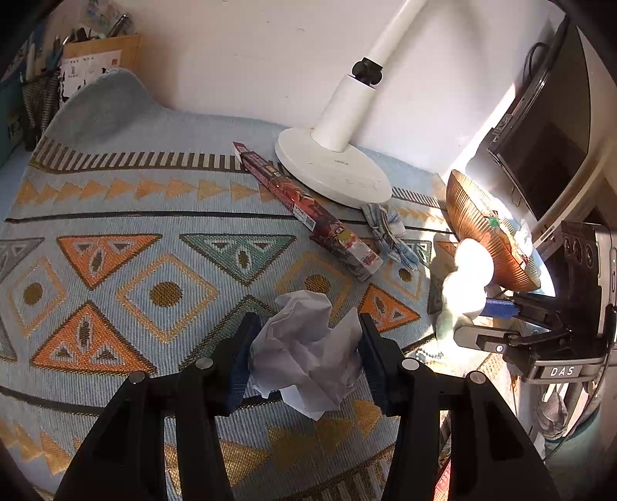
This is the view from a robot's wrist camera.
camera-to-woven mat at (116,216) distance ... 0.125 metres
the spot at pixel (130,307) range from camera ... 0.100 metres
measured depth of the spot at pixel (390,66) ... 0.253 metres
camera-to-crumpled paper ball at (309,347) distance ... 0.086 metres
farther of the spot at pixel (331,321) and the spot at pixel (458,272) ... The spot at pixel (458,272)
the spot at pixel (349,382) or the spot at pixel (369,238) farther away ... The spot at pixel (369,238)
